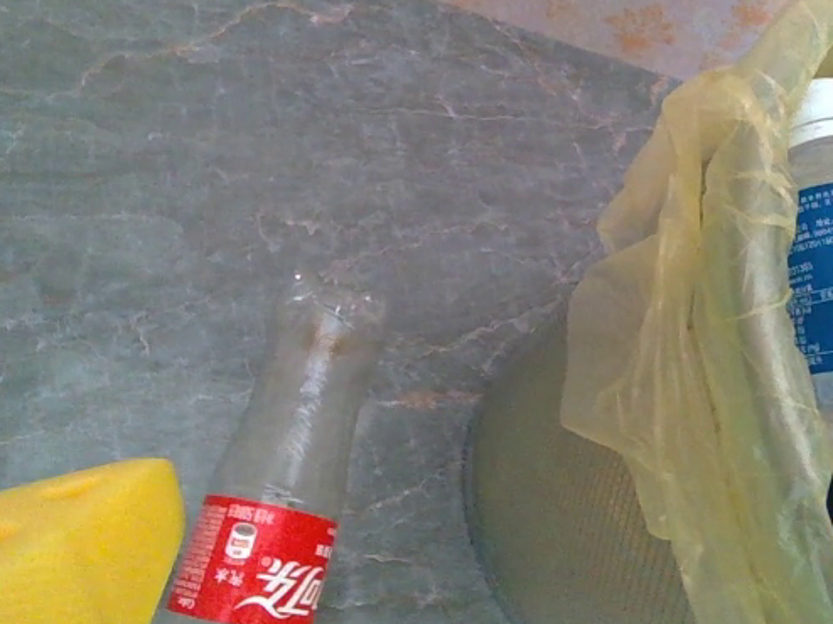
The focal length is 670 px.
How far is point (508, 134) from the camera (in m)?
0.489
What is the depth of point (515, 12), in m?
0.528
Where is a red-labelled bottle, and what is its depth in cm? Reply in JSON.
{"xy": [250, 572], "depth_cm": 26.8}
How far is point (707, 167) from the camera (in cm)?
17.0
